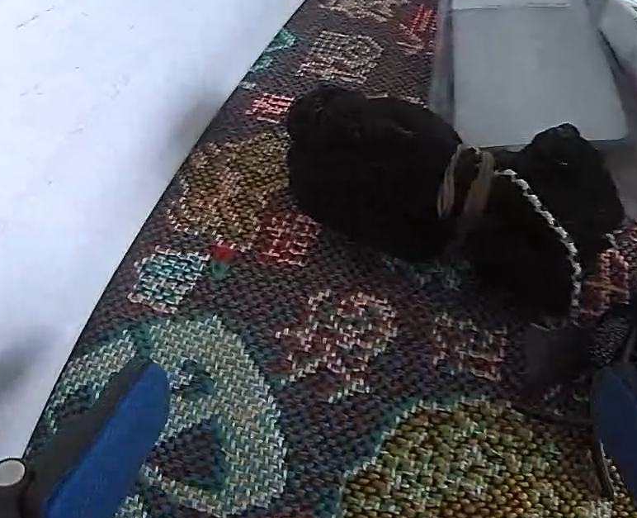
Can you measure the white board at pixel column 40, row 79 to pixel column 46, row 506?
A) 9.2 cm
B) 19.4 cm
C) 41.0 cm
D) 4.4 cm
A
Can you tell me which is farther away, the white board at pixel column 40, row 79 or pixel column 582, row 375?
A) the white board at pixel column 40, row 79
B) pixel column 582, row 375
B
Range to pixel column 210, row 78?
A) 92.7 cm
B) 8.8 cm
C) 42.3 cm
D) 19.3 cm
D
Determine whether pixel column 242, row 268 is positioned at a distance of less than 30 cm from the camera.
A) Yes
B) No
A
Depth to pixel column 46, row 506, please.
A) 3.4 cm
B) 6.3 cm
B
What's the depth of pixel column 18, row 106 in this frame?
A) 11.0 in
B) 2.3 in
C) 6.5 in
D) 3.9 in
D
